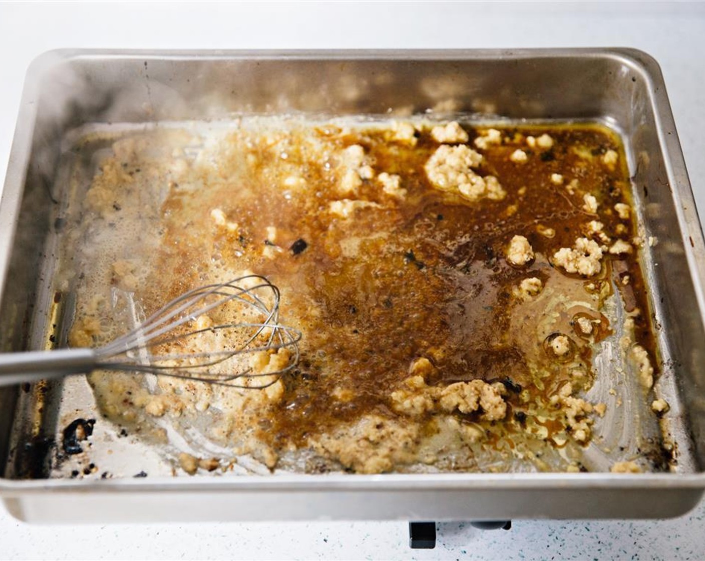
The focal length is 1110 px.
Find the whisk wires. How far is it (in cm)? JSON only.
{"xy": [212, 339], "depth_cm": 68.6}
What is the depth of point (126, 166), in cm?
75.4
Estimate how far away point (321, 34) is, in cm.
84.7
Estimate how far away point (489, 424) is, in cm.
65.5
